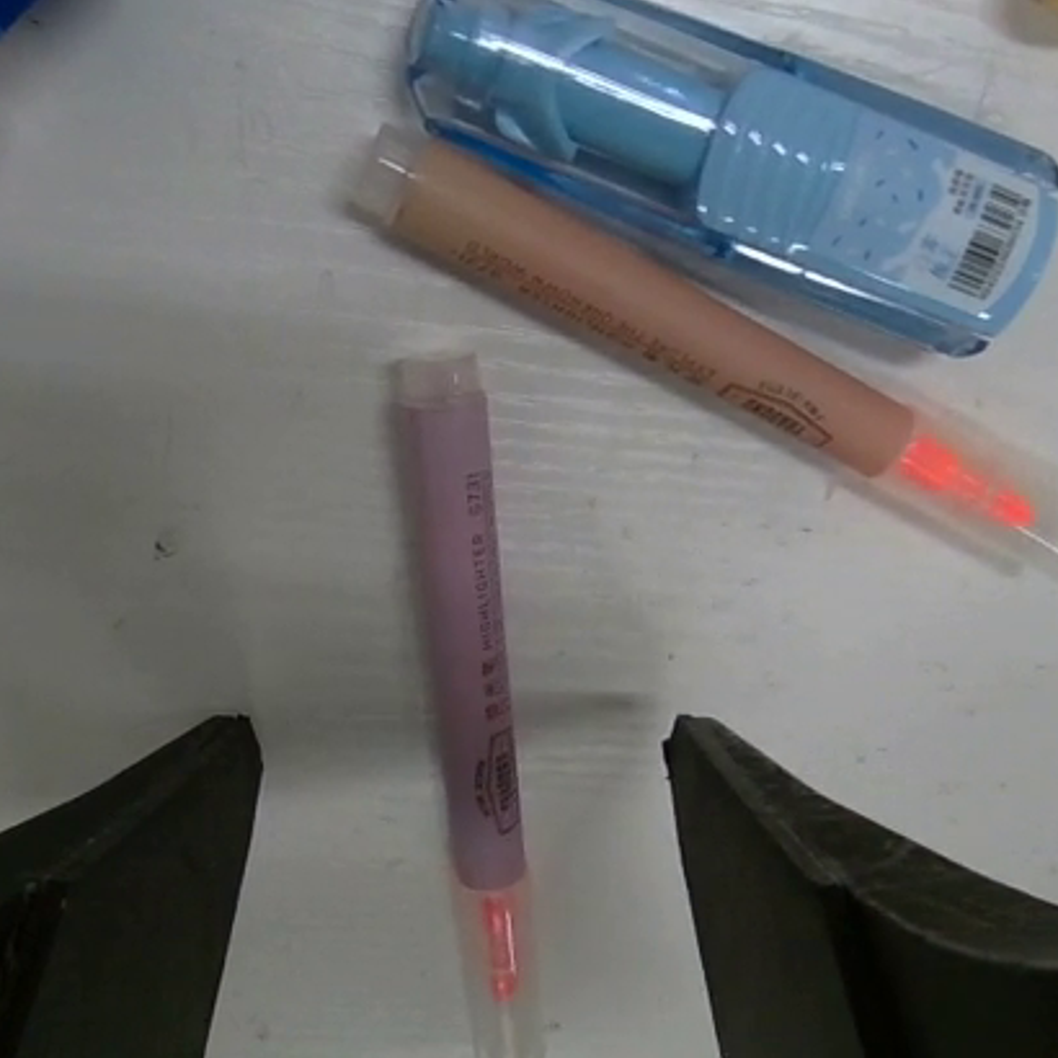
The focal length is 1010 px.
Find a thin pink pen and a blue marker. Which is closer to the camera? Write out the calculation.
Thin pink pen: pixel (473, 739), depth: about 15.4 cm
Blue marker: pixel (739, 158), depth: about 11.9 cm
Comparison: 11.9 < 15.4
Closer: blue marker
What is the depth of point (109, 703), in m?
0.15
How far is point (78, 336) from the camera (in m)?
0.13
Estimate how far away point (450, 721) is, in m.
0.15
